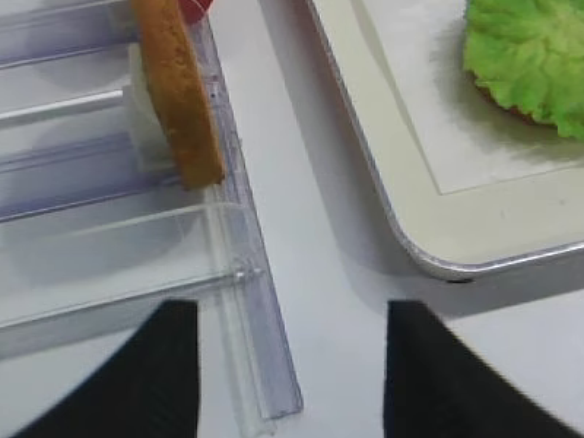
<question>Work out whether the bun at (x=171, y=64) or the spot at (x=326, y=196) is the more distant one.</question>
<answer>the spot at (x=326, y=196)</answer>
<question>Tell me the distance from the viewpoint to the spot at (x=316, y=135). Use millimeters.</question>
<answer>around 383 millimeters</answer>
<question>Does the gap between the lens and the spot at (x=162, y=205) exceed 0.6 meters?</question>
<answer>no</answer>
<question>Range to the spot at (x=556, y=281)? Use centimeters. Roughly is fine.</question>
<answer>around 34 centimeters</answer>
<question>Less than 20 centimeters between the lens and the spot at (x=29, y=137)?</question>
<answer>no</answer>
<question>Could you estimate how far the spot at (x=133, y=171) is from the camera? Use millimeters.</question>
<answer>around 367 millimeters</answer>
